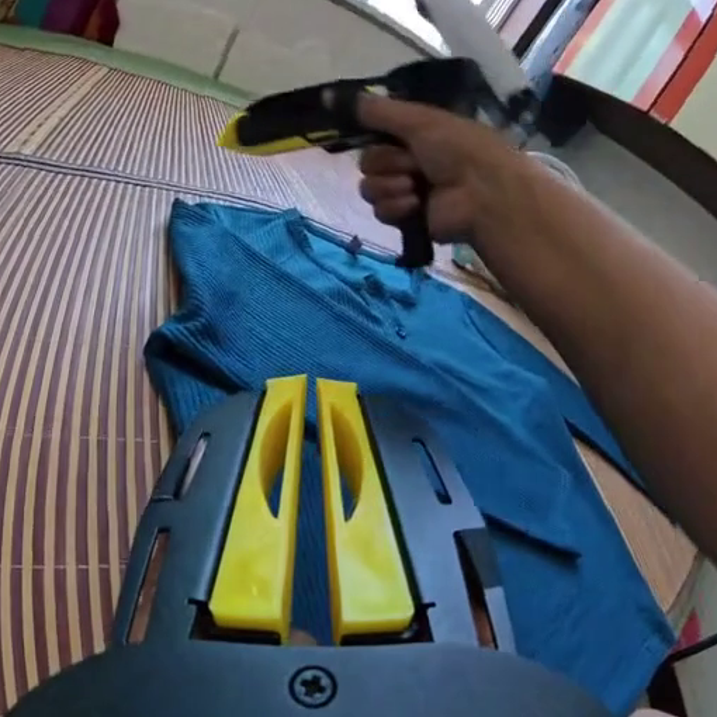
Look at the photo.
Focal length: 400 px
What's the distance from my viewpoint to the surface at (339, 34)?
127.5 cm

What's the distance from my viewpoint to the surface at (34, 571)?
14.4 cm

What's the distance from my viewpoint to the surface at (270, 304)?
39.9 cm

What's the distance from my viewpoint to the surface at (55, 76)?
60.4 cm

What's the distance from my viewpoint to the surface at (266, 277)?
42.7 cm

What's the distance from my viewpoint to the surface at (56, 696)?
3.2 cm

